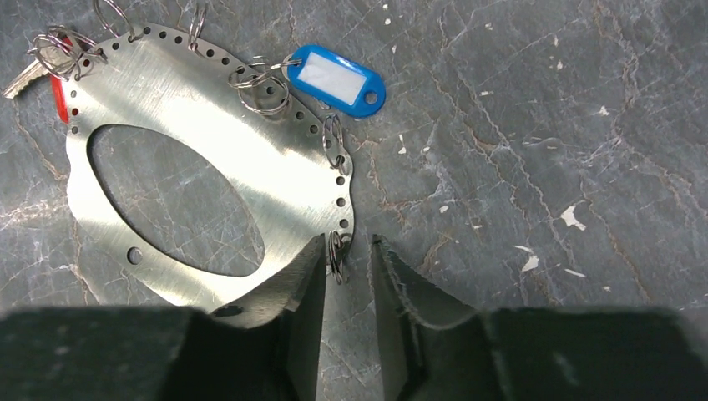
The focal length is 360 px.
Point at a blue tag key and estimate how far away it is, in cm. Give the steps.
Location: (328, 77)
Edge pixels: (300, 63), (383, 103)
Span in the image = sqrt((383 - 300)^2 + (103 - 63)^2) = 92 px
Actual span: about 4.3 cm
Depth = focal length * actual span / span in the image = 360 * 4.3 / 92 = 16.8 cm
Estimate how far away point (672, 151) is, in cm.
14.3
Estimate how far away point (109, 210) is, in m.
0.183
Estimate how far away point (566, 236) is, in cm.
14.8
